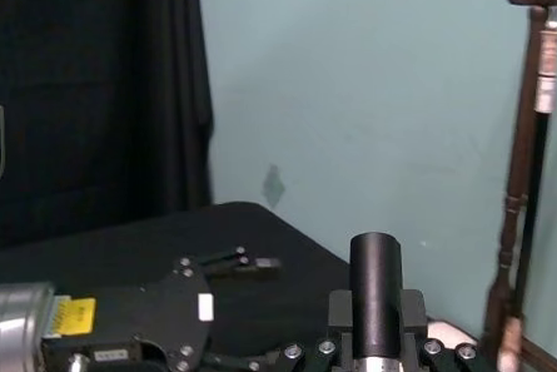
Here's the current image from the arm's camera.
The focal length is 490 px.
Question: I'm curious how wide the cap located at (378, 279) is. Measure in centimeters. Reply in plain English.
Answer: The cap located at (378, 279) measures 1.6 centimeters across.

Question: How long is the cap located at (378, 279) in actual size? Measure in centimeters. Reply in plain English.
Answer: Measured end to end, the cap located at (378, 279) is approximately 4.0 centimeters.

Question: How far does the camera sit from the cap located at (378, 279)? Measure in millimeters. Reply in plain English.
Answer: The distance from the camera to the cap located at (378, 279) is 162 millimeters.

